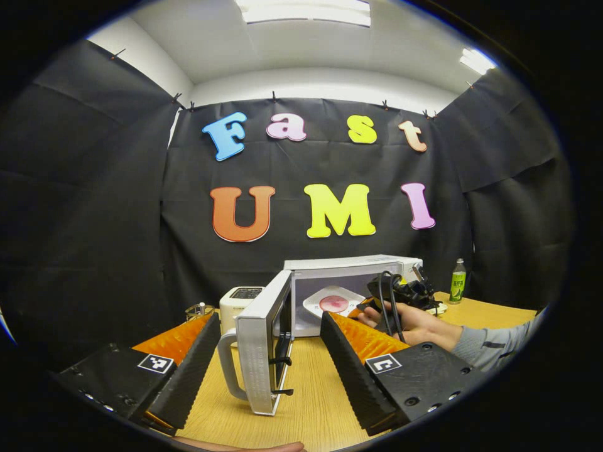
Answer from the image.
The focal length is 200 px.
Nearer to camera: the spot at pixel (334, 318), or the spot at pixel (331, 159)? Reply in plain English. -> The spot at pixel (334, 318) is closer.
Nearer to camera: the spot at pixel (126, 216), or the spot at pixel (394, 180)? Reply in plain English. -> The spot at pixel (126, 216) is closer.
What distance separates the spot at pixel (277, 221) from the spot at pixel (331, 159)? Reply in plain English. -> Around 475 mm, point to point.
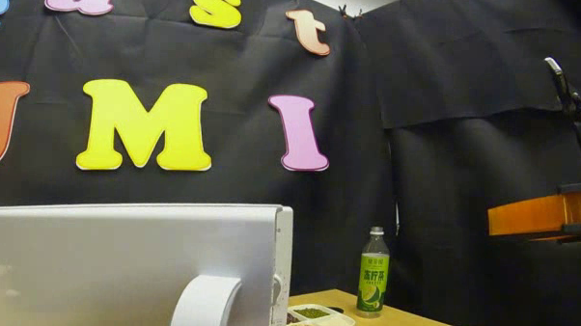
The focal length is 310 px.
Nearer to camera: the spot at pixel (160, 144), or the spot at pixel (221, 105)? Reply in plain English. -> The spot at pixel (160, 144) is closer.
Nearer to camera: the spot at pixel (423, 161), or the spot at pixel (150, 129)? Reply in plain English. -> The spot at pixel (150, 129) is closer.
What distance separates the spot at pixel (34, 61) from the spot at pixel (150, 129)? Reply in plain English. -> Around 409 mm, point to point.
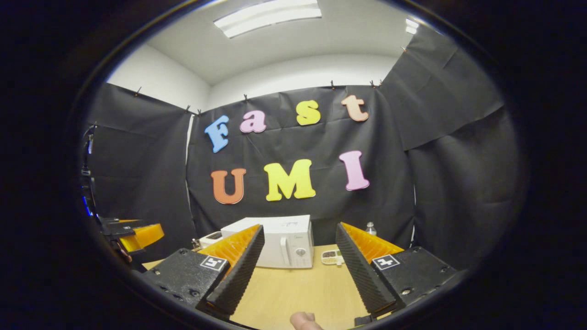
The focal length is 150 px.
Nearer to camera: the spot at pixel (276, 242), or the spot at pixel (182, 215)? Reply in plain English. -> The spot at pixel (276, 242) is closer.
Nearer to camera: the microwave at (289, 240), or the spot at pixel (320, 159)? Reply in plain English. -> The microwave at (289, 240) is closer.
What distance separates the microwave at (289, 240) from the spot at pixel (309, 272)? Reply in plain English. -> Around 217 mm, point to point.
